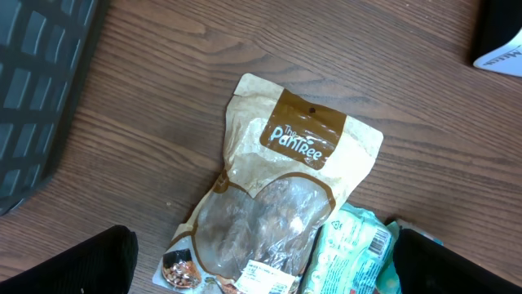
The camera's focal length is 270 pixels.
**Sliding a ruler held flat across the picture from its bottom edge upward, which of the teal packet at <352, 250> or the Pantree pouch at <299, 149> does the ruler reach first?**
the teal packet

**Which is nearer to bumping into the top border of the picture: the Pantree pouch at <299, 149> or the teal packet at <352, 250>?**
the Pantree pouch

